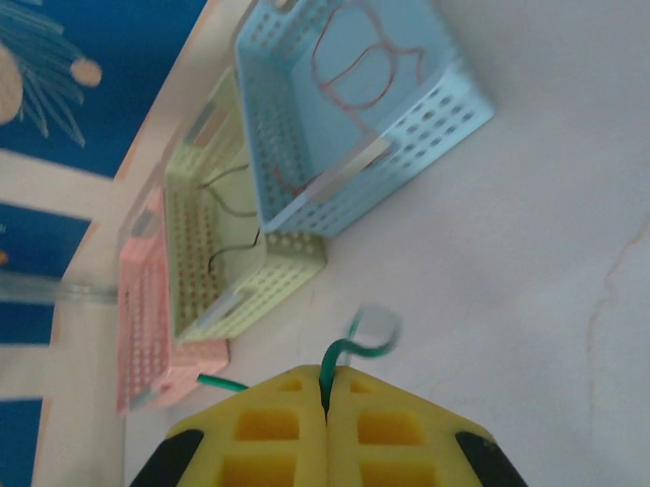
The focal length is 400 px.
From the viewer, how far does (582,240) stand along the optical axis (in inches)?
9.43

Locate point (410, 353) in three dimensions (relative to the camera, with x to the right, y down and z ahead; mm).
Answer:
(70, 87, 317)

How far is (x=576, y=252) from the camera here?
24.1 cm

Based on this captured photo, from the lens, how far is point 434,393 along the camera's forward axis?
0.967 ft

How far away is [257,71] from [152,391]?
416 millimetres

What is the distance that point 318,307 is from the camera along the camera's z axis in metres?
0.410

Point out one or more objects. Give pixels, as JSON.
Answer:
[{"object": "reddish cable", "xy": [355, 61]}, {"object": "green cable", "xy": [333, 357]}]

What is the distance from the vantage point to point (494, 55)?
0.309 m

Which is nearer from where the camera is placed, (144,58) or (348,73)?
(348,73)

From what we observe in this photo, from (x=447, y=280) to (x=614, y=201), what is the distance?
11.8 cm

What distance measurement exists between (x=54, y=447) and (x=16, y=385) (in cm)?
14.4

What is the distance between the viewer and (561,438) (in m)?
0.229

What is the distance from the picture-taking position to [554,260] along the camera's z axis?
250 millimetres

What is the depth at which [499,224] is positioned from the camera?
11.07 inches

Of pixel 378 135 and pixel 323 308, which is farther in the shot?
pixel 323 308

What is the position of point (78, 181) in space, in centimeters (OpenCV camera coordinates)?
(-41.1, -10.5, 66.6)

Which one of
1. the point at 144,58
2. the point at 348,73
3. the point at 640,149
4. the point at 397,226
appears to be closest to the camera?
the point at 640,149

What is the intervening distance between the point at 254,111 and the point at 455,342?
319 millimetres
